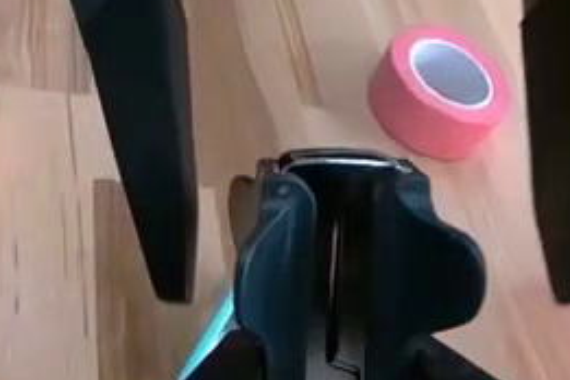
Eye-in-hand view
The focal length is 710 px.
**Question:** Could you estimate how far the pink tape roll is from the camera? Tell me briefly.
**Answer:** Estimated at 324 millimeters.

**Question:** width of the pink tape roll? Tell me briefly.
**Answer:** Something like 55 millimeters.

